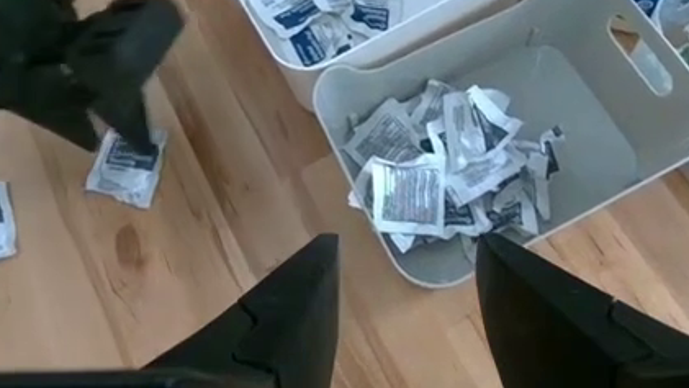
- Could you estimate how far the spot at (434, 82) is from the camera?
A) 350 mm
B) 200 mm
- A
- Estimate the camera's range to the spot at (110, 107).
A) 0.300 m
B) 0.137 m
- A
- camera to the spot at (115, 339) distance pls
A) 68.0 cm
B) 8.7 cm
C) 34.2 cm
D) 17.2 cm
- C
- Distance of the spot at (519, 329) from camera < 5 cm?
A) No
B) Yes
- A
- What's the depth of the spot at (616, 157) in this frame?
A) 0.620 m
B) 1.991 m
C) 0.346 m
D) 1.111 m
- C
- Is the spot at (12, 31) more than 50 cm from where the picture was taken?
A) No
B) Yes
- A
